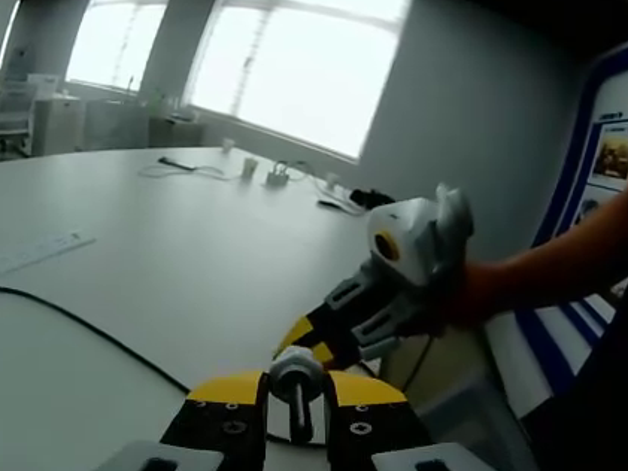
Operator: Which object lies further away from the lens, the surface at column 278, row 240 or the surface at column 297, row 48?
Robot: The surface at column 297, row 48.
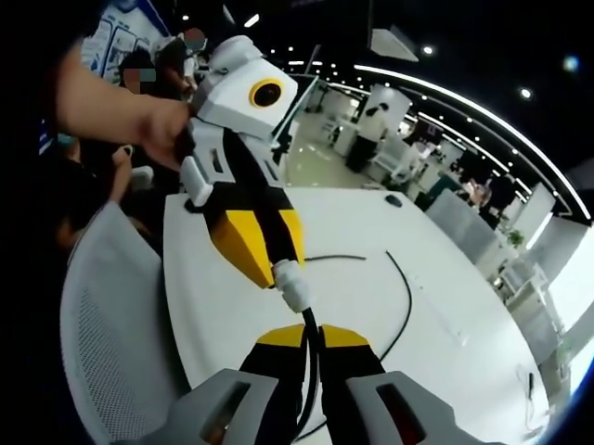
Operator: Which object lies further away from the lens, the surface at column 369, row 119 or the surface at column 390, row 268?
Robot: The surface at column 369, row 119.
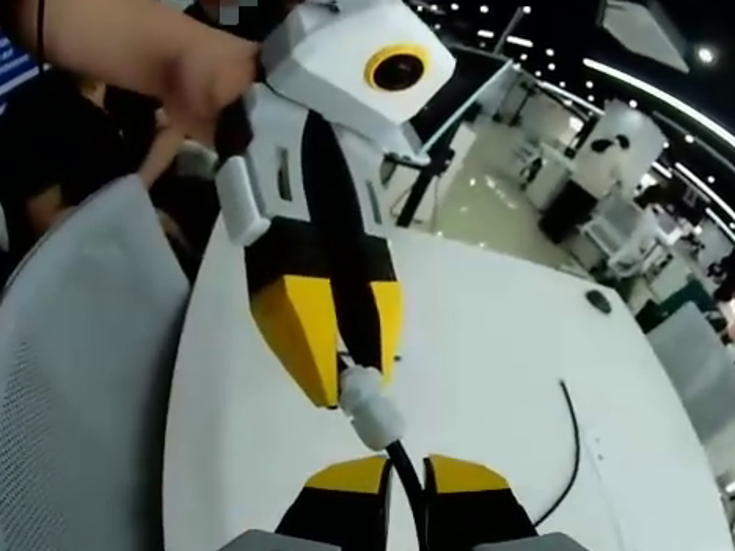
Operator: Which object lies further away from the lens, the surface at column 468, row 134 or the surface at column 468, row 258?
Robot: The surface at column 468, row 134.
